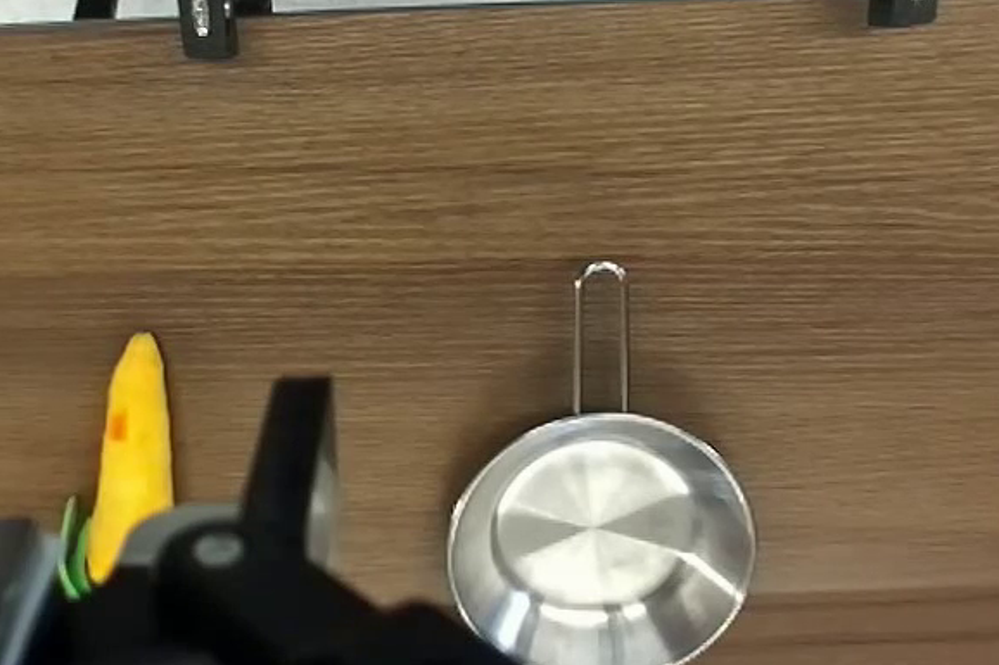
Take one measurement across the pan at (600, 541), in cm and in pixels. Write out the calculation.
Physical span ≈ 12.1 cm
Opposite edges: (518, 437), (755, 560)
Span in pixels = sqrt((755 - 518)^2 + (560 - 437)^2) = 267 px
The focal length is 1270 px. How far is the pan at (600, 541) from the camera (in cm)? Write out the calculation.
Depth = focal length * physical span / span in pixels = 1270 * 12.1 / 267 = 57.6 cm
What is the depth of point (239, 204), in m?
0.530
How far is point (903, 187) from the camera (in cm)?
52.6
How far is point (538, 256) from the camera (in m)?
0.538
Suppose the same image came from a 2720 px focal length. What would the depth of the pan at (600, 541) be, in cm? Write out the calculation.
Depth = focal length * physical span / span in pixels = 2720 * 12.1 / 267 = 123.3 cm
